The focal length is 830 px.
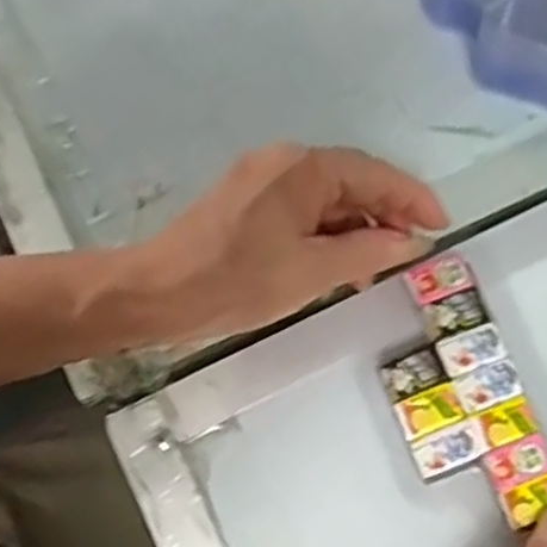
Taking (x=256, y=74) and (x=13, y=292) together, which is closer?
(x=13, y=292)

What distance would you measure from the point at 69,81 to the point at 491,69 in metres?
0.201

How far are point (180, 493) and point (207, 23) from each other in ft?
0.760

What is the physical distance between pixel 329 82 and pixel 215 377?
156 mm

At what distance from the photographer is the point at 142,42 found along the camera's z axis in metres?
0.432

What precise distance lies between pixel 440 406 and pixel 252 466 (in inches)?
3.33

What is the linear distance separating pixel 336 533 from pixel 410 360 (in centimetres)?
7.9

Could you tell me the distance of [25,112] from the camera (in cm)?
41.7

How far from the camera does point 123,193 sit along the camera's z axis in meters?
0.403

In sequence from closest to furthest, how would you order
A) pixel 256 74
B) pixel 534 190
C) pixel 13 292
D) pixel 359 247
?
pixel 13 292 < pixel 359 247 < pixel 534 190 < pixel 256 74

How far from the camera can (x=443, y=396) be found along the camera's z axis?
1.101 ft

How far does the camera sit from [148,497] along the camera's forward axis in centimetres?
35.1

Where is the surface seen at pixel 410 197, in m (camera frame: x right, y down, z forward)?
(0.057, -0.031, 0.344)

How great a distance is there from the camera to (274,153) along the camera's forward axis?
32.0 cm

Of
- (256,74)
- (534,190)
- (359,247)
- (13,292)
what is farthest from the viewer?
(256,74)

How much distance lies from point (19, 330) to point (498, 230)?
21.0 centimetres

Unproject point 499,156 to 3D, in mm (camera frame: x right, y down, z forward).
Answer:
(107, -55, 392)

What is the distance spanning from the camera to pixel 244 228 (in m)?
0.305

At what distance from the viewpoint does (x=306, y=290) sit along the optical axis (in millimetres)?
320

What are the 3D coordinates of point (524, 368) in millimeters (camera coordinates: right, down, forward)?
(110, 41, 353)

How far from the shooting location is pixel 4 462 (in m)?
0.489

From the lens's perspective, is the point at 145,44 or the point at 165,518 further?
the point at 145,44

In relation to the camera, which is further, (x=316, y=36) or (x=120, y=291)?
(x=316, y=36)
